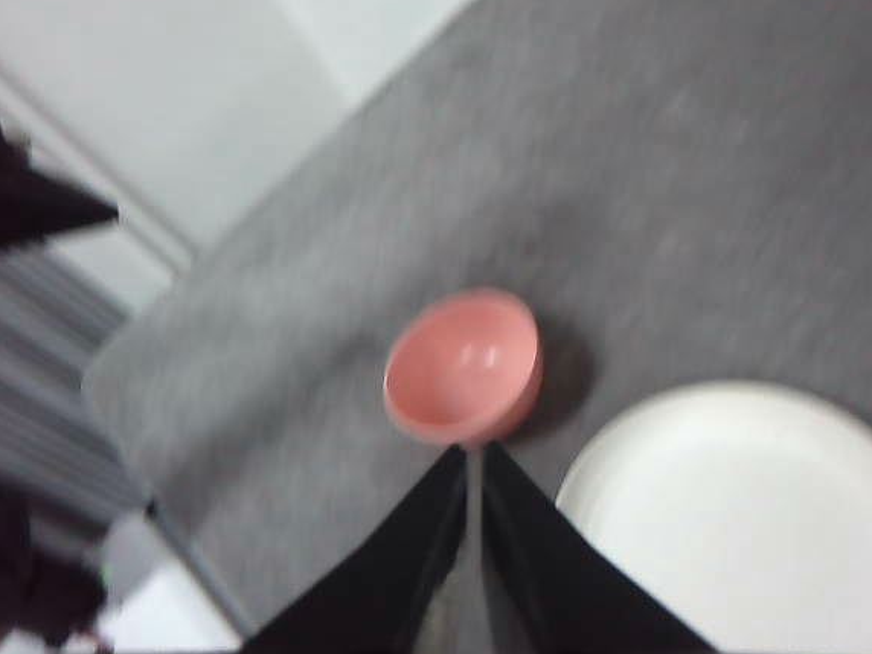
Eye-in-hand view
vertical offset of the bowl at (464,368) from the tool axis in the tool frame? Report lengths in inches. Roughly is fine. 7 inches down.
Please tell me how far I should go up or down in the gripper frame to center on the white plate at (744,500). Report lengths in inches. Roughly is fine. 7 inches down.
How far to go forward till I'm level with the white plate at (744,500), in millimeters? 228 millimeters.
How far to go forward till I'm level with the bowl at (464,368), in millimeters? 377 millimeters.
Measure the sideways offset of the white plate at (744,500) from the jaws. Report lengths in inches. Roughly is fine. 6 inches to the right.
